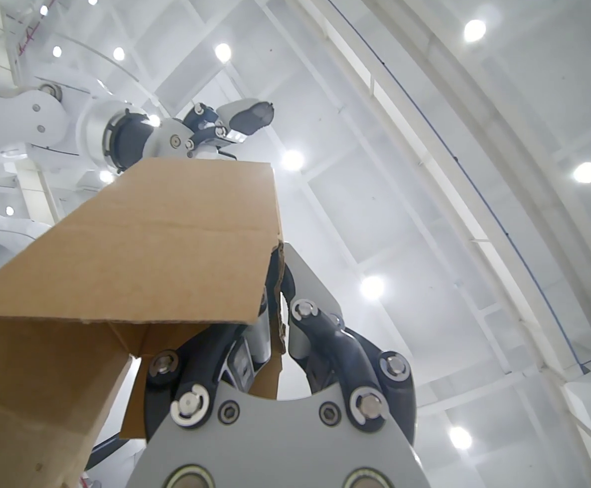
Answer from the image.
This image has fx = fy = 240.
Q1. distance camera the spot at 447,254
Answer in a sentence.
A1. Looking through the camera, the spot at 447,254 is about 671 centimetres away.

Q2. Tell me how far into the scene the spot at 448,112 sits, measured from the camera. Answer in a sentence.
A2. The distance from the camera to the spot at 448,112 is 544 centimetres.

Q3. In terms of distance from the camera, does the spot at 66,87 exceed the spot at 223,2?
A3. No

